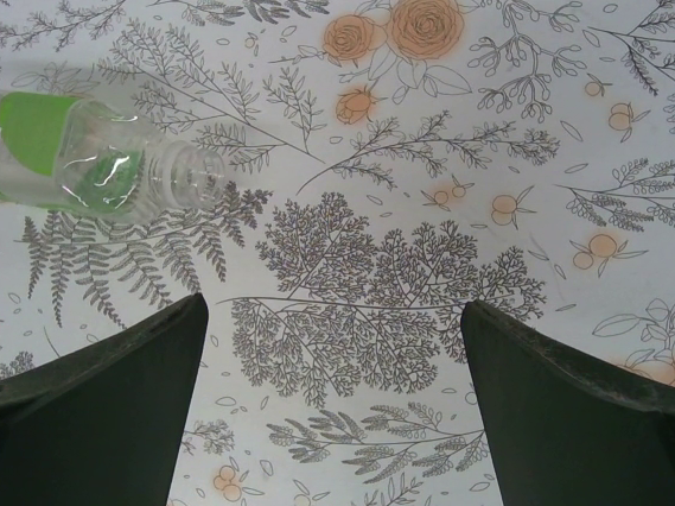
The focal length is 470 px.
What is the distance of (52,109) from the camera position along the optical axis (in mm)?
216

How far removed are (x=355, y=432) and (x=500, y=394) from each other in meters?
0.129

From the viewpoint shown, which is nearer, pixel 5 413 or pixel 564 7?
pixel 5 413

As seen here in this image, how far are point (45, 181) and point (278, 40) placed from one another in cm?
14.0

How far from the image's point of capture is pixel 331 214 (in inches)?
9.53

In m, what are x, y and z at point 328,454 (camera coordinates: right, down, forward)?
(-0.005, 0.099, 0.230)

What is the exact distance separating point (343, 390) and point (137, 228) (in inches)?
5.76

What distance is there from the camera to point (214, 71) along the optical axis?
0.869 ft

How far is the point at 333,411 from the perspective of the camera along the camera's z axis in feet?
0.759

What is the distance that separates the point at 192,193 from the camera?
229 millimetres

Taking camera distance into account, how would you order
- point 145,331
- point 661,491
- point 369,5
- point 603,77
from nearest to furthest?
1. point 661,491
2. point 145,331
3. point 603,77
4. point 369,5

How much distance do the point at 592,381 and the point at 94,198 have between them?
220mm

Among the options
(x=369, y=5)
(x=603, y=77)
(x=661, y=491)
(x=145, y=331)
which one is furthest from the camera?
(x=369, y=5)

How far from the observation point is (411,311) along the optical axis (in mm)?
229

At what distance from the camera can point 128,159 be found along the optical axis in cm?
22.5

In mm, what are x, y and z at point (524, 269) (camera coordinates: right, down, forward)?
(89, 8, 220)

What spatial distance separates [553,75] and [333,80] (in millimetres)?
111

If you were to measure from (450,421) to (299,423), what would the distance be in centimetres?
7.4

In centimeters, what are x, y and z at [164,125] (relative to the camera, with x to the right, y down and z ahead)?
(-10.0, -7.4, 26.8)

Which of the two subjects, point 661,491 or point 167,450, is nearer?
point 661,491

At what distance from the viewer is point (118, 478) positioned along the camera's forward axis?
0.091 metres

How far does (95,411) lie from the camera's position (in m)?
0.082

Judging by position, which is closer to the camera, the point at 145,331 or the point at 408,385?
the point at 145,331
